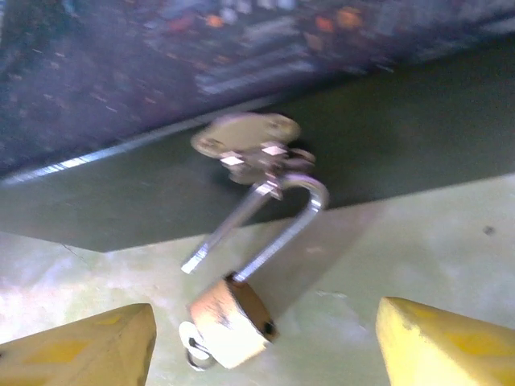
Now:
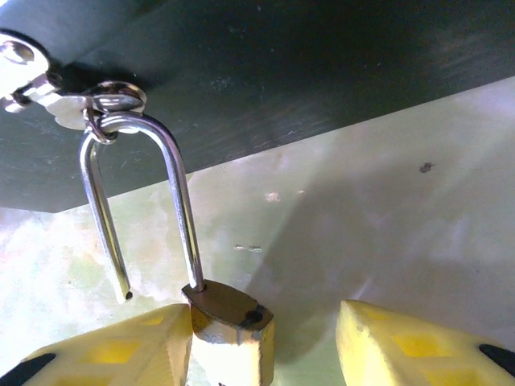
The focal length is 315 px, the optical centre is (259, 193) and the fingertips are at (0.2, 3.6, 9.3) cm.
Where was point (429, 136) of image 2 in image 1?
[489, 206]
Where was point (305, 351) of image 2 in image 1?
out of view
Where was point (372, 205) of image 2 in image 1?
[448, 258]
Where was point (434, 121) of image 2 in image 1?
[493, 195]
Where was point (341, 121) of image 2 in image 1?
[418, 188]
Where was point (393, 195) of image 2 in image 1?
[465, 252]
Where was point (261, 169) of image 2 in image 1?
[343, 223]
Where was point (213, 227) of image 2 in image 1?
[294, 272]
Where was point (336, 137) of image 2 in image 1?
[409, 201]
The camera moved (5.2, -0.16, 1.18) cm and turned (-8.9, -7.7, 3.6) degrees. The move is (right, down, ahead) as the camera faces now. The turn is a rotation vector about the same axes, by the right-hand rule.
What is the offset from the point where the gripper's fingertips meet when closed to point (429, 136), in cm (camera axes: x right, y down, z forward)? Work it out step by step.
Match in image 1: (489, 206)
Lens distortion: small
With the camera's turn undone = (489, 206) rotated by (8.9, 7.7, -3.6) degrees = (563, 138)
Disparity in x = 563 - 429 = 134 px
Pixels from centre = 563 - 259 = 304 px
Depth = (focal length * move right - pixels from centre * move ahead) / disparity = (315 * 5.2 - 304 * 1.18) / 134 = (1638 - 358.72) / 134 = 1279.28 / 134 = 9.5 cm
Right of the camera = (x - centre x) * depth / focal length = (429 - 259) * 9.5 / 315 = 5.1 cm
Down from the camera = (y - centre y) * depth / focal length = (136 - 193) * 9.5 / 315 = -1.7 cm
Offset = (right, down, depth) - fingertips = (5.1, -1.7, 9.5) - (0.2, 3.6, 9.3) = (4.9, -5.3, 0.2) cm
Between the fingers? no
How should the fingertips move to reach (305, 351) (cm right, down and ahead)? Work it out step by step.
Match in image 1: out of view, so can't triangulate
Depth by eye ≈ 9.8 cm
Right of the camera = (x - centre x) * depth / focal length = (305 - 259) * 9.8 / 315 = 1.4 cm
Down from the camera = (y - centre y) * depth / focal length = (351 - 193) * 9.8 / 315 = 4.9 cm
Offset = (right, down, depth) - fingertips = (1.4, 4.9, 9.8) - (0.2, 3.6, 9.3) = (1.2, 1.3, 0.5) cm
Between the fingers? maybe
